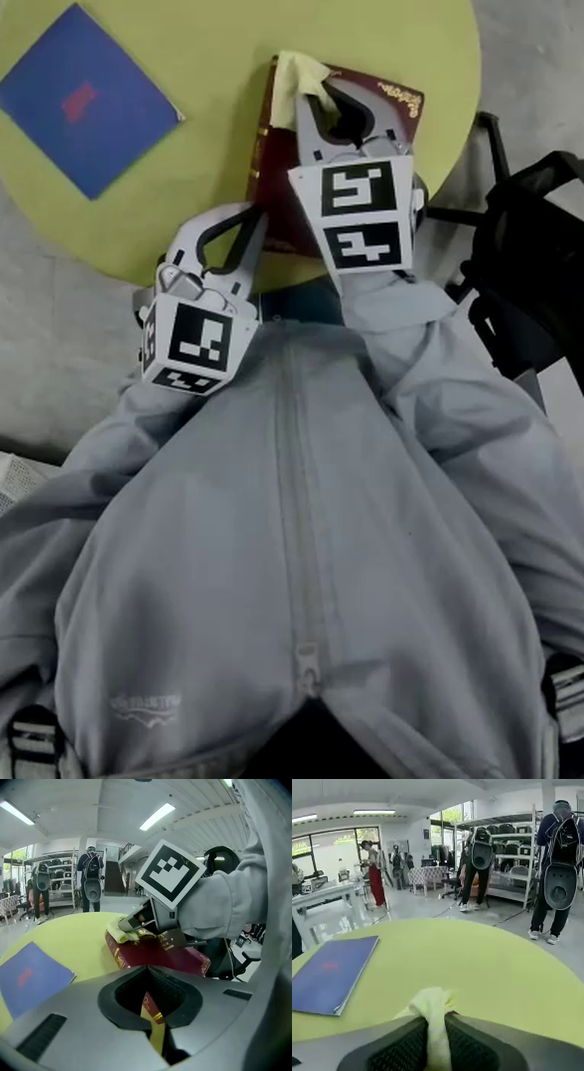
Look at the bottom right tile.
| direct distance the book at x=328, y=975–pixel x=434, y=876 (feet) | 13.6 |
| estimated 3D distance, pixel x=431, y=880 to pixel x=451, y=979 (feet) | 13.5 |
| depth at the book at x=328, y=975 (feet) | 0.7 |
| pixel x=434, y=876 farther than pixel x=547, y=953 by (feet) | 12.6 |
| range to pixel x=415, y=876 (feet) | 13.7 |
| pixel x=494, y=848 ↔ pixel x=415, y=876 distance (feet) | 7.2 |
